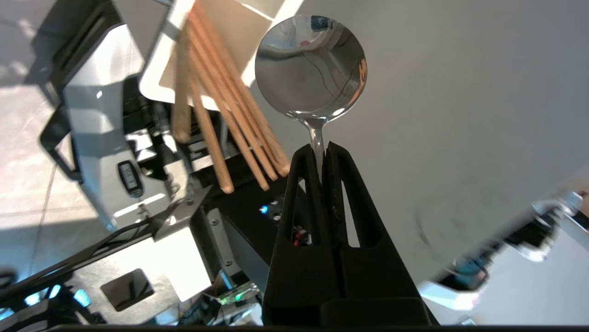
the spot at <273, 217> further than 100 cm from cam nope
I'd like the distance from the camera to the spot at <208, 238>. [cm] 48.1 cm
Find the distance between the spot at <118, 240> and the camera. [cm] 42.0 cm
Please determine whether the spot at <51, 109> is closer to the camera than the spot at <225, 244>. nope
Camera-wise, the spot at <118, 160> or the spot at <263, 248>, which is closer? the spot at <263, 248>
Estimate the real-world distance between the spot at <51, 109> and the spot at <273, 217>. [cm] 78.6 cm
